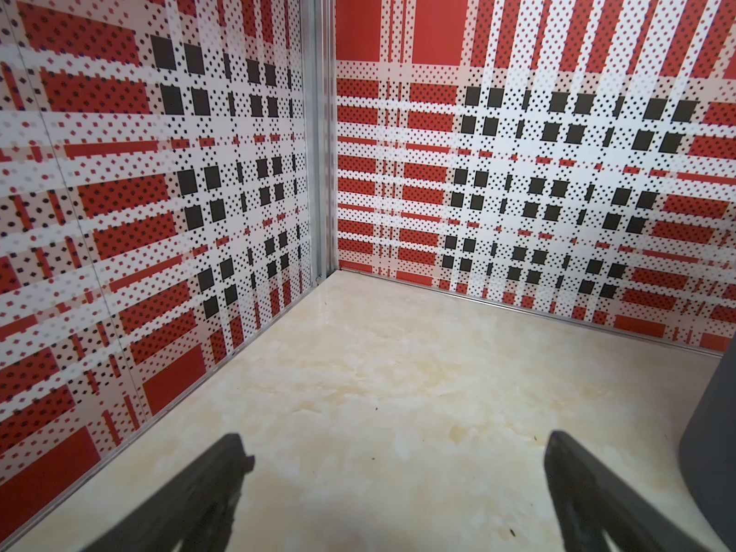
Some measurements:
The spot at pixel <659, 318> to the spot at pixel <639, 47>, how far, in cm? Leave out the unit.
35.4
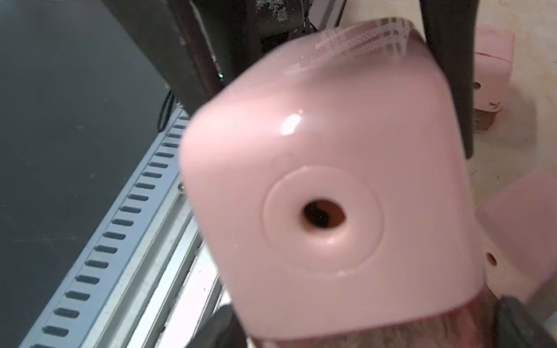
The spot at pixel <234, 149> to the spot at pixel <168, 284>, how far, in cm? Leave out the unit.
27.5
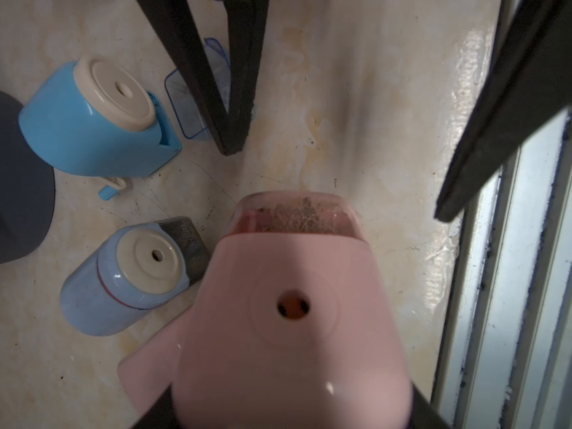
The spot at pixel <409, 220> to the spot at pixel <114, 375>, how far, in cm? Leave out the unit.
35.6
